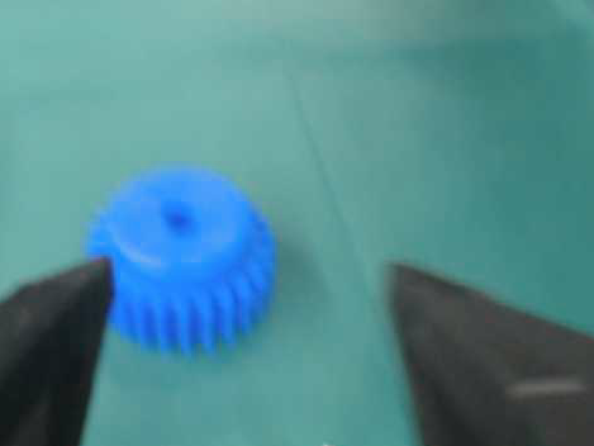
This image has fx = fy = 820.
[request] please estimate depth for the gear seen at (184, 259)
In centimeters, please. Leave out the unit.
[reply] 32.2
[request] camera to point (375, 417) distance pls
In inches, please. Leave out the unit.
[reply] 12.8
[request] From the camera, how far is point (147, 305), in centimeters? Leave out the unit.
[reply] 32.6
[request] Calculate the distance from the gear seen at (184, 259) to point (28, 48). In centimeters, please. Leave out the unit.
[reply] 23.6
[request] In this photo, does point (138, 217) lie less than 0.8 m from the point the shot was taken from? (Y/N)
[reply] Y
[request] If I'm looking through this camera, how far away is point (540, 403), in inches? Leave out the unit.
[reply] 3.7
